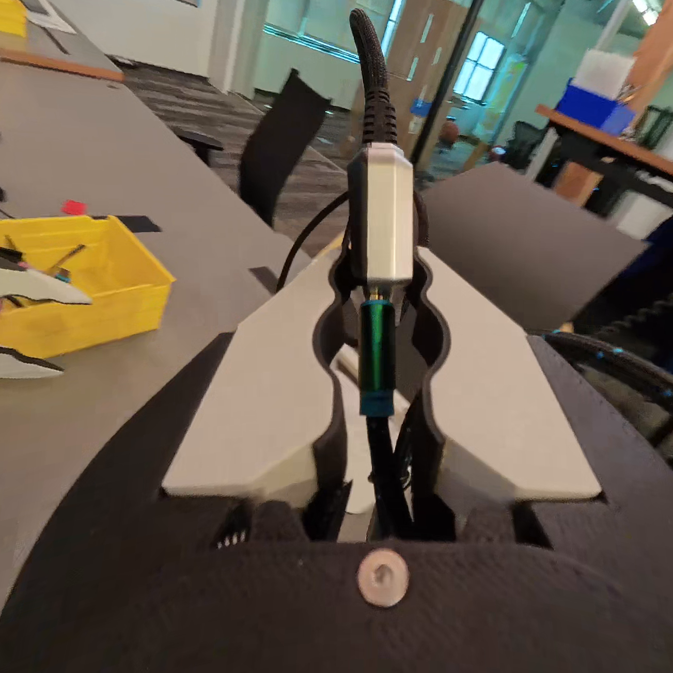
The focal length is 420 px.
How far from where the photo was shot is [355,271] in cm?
11.6

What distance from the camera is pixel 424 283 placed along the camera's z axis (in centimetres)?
11.1

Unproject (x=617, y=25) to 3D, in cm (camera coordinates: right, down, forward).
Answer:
(236.7, -262.2, 296.9)

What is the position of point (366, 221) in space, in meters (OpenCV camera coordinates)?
(0.009, -0.031, 0.108)

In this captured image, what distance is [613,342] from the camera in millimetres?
1517

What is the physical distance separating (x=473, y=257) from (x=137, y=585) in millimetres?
550

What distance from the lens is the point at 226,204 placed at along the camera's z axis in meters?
1.160

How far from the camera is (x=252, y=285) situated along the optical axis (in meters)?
0.891

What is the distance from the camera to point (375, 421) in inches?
4.79

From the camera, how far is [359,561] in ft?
0.180

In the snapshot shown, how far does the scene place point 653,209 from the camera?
10.398 feet

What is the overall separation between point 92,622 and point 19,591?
0.037ft

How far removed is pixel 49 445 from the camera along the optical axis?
1.753 ft

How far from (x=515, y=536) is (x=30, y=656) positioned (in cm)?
6.0

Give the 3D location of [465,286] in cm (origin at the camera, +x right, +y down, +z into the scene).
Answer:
(3.5, -1.4, 10.7)
